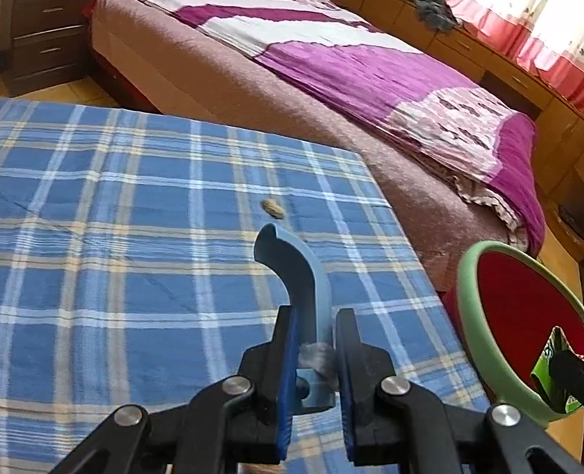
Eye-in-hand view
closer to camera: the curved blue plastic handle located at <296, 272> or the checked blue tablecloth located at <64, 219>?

The curved blue plastic handle, I think.

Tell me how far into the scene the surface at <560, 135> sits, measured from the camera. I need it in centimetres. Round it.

It's roughly 215 centimetres from the lens.

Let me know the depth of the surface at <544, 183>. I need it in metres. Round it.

2.32 metres.

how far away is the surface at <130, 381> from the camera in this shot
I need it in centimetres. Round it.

About 20 centimetres from the camera.

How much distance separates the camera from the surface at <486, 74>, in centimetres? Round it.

The depth is 245 centimetres.

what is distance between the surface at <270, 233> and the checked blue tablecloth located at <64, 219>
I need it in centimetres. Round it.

~22 centimetres

